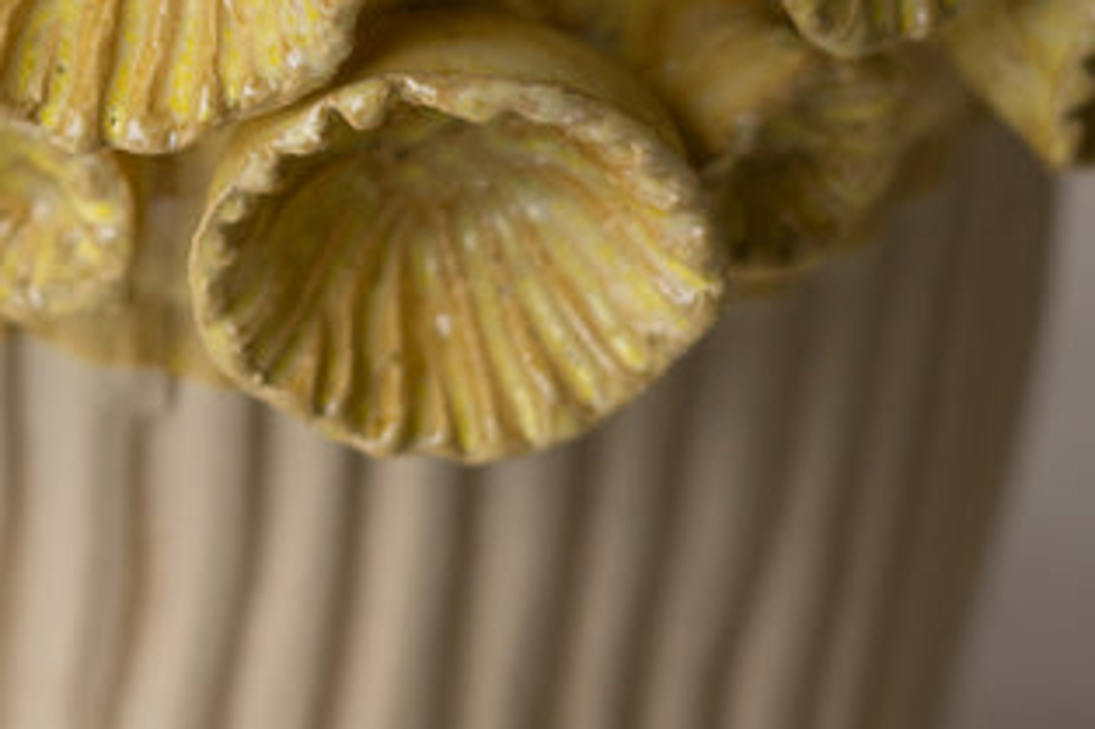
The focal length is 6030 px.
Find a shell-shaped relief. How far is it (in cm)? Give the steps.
Location: (455, 245)
Endpoints: (193, 287), (706, 207)
Size in the image = sqrt((706 - 193)^2 + (287 - 207)^2) = 519 px
Actual size ≈ 4.3 cm
Depth = focal length * actual size / size in the image = 6030 * 4.3 / 519 = 50.0 cm
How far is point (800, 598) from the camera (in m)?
0.557
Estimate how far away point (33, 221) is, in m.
0.509
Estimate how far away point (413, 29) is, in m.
0.489
